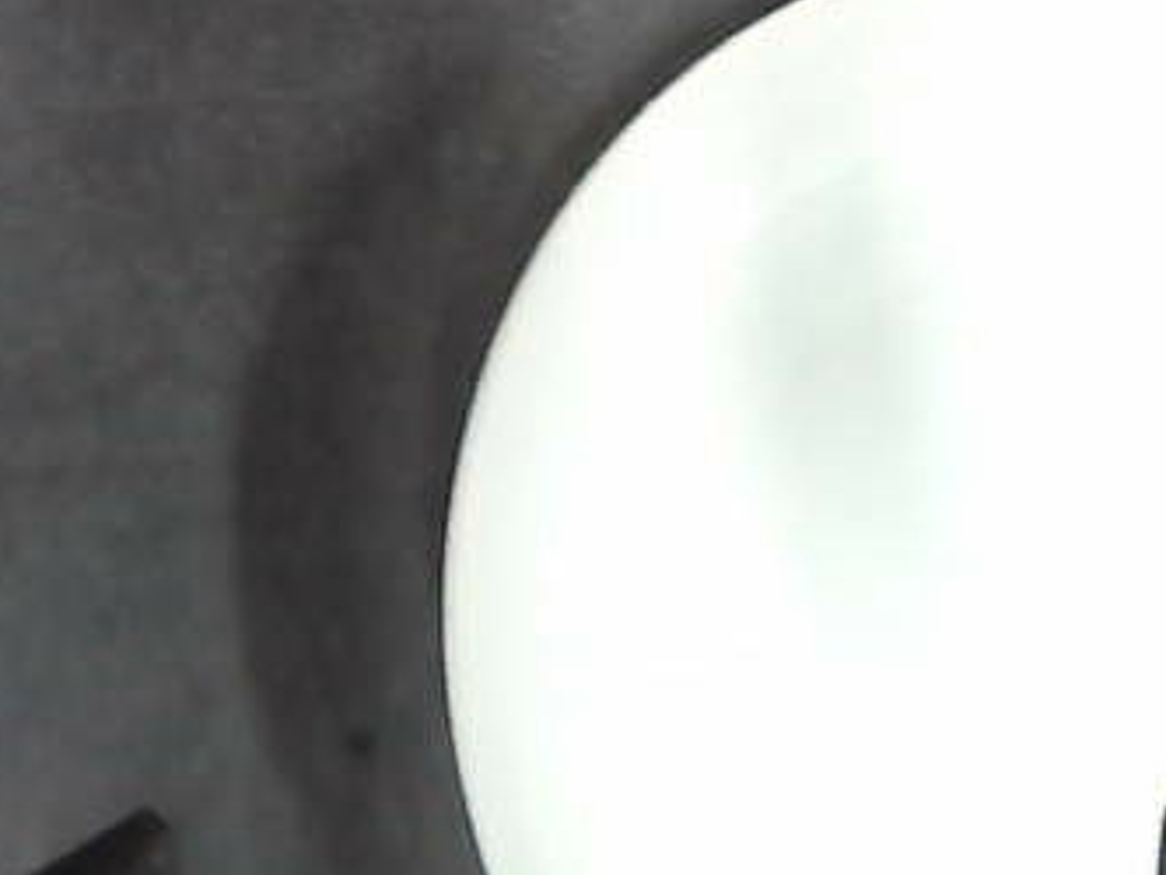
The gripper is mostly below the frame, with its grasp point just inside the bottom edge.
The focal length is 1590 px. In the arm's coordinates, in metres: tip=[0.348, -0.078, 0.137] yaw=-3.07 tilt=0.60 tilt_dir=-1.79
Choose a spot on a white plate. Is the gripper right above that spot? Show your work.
White plate: pixel (1069, 607)
Going straight down, the gripper lands at: (548, 832)
Offset right in the picture ≈ 0.086 m
Offset up in the picture ≈ 0.035 m
Picture right, in the arm's axes = (cos(yaw), sin(yaw)) = (cos(-3.07), sin(-3.07)) = (-0.997, -0.072)
Picture up, in the arm's axes = (-sin(yaw), cos(yaw)) = (0.072, -0.997)
Move = offset right × picture right + offset up × picture up = 0.086 × (-0.997, -0.072) + 0.035 × (0.072, -0.997) = (-0.083, -0.041) m
Target = tip + move = (0.348, -0.078) + (-0.083, -0.041) = (0.265, -0.119) m
Distance to move = √((-0.083)² + (-0.041)²) = 0.093 m
Lined up (within 0.02 m)? 0.093 ≥ 0.02, so no
